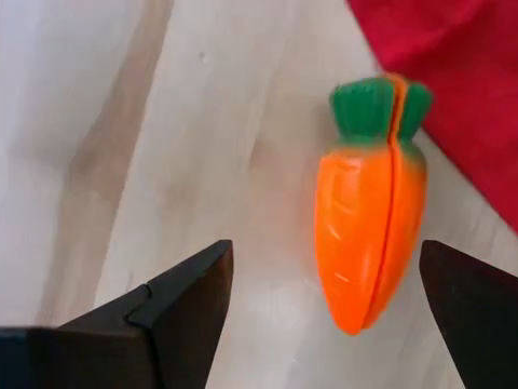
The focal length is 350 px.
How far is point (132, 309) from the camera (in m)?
0.063
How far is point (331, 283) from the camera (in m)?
0.122
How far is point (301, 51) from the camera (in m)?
0.138
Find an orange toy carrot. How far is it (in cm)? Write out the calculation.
Pixel: (372, 171)
Edge pixels: (355, 334), (383, 77)
Apparent size = sqrt((383 - 355)**2 + (334 - 77)**2) = 259 px
Physical size ~ 8.9 cm
Depth = focal length * physical size / apparent size = 350 * 8.9 / 259 = 12.0 cm
